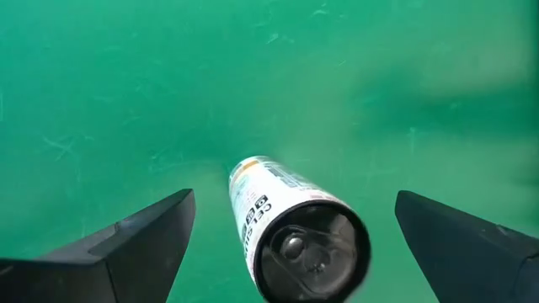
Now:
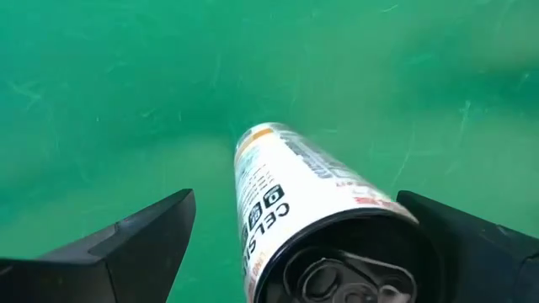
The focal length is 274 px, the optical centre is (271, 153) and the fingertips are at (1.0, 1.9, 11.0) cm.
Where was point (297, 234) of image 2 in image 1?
[277, 217]
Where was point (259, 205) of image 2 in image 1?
[252, 209]
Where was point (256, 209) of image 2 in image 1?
[250, 212]
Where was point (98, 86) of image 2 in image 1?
[115, 136]
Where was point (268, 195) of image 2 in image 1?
[257, 202]
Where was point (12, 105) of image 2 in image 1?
[45, 156]
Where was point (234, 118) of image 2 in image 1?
[226, 154]
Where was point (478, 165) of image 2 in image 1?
[428, 179]
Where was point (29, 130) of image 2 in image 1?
[58, 176]
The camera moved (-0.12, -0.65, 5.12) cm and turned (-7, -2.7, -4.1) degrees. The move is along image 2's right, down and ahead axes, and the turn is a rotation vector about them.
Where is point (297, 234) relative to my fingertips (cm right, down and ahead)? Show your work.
Match in image 1: (277, 217)
Lens distortion: small
Corrected for the turn = (277, 217) rotated by (7, 2.7, 4.1) degrees = (286, 183)
Parallax in y = 183 - 234 = -51 px
Pixels from centre = 183 - 153 = 30 px
Depth = (focal length * move down - pixels from centre * move ahead) / parallax = (274 * (-0.65) - 30 * 5.12) / (-51) = (-178.1 - 153.6) / (-51) = -331.7 / (-51) = 6.5 cm
Right of the camera = (x - centre x) * depth / focal length = (297 - 271) * 6.5 / 274 = 0.6 cm
Down from the camera = (y - centre y) * depth / focal length = (234 - 153) * 6.5 / 274 = 1.9 cm
Offset = (right, down, depth) - fingertips = (0.6, 1.9, 6.5) - (1.0, 1.9, 11.0) = (-0.4, 0.0, -4.5) cm
Between the fingers? maybe
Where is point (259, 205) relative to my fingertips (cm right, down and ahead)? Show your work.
Match in image 1: (252, 209)
Lens distortion: small
Corrected for the turn = (252, 209) rotated by (7, 2.7, 4.1) degrees = (262, 174)
Parallax in y = 174 - 205 = -31 px
Pixels from centre = 174 - 153 = 21 px
Depth = (focal length * move down - pixels from centre * move ahead) / parallax = (274 * (-0.65) - 21 * 5.12) / (-31) = (-178.1 - 107.52) / (-31) = -285.62 / (-31) = 9.2 cm
Right of the camera = (x - centre x) * depth / focal length = (259 - 271) * 9.2 / 274 = -0.4 cm
Down from the camera = (y - centre y) * depth / focal length = (205 - 153) * 9.2 / 274 = 1.7 cm
Offset = (right, down, depth) - fingertips = (-0.4, 1.7, 9.2) - (1.0, 1.9, 11.0) = (-1.4, -0.2, -1.8) cm
Between the fingers? yes
